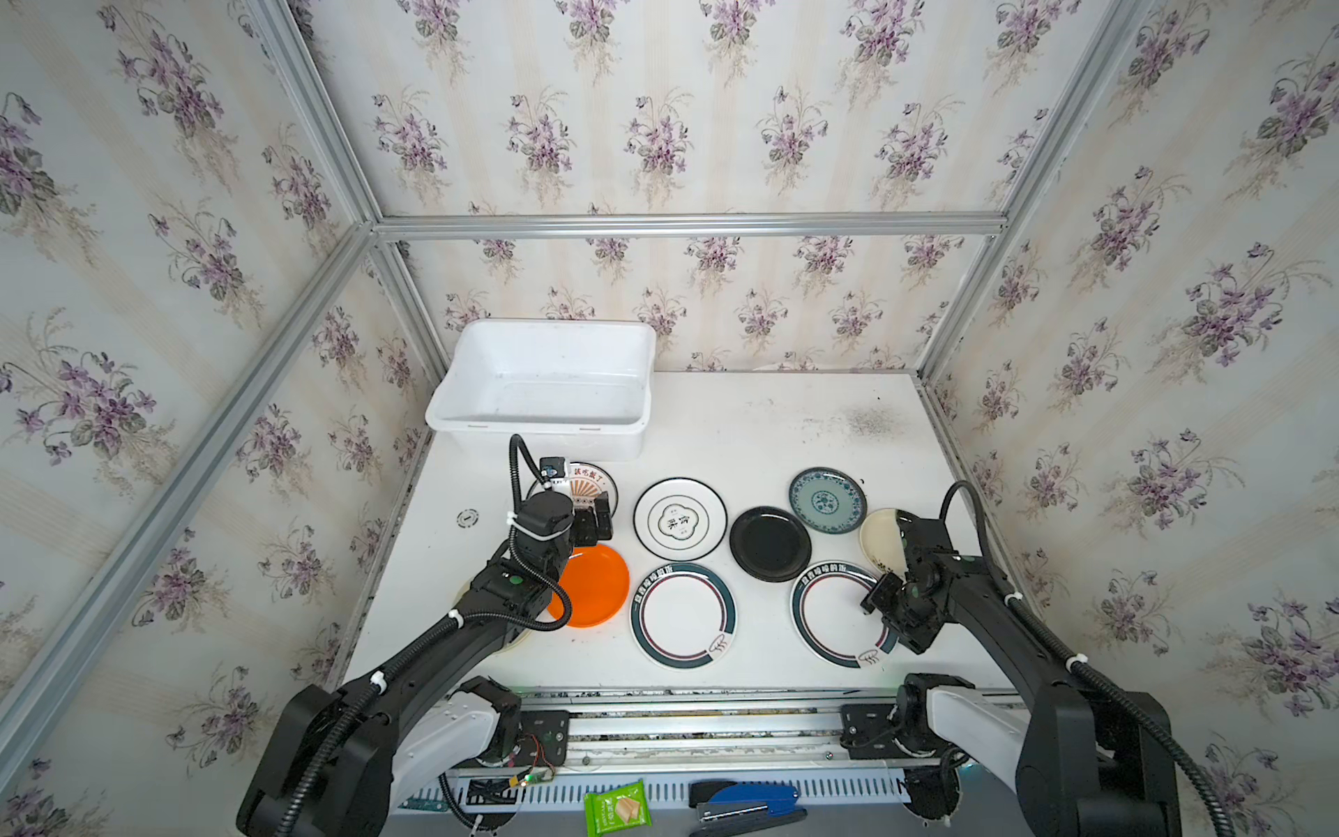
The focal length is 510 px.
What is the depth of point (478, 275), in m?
1.110
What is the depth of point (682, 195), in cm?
98.6
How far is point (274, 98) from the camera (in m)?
0.750
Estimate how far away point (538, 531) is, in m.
0.617
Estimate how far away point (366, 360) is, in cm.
97.4
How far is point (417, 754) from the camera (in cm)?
50.1
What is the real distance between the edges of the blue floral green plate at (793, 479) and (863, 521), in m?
0.153
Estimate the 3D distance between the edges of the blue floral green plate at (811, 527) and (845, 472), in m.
0.141
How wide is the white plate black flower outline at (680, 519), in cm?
18.5
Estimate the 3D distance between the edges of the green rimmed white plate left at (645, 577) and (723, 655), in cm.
17.8
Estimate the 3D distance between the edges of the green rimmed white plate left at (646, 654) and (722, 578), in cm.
17.6
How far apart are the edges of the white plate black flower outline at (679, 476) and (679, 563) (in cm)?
17.6
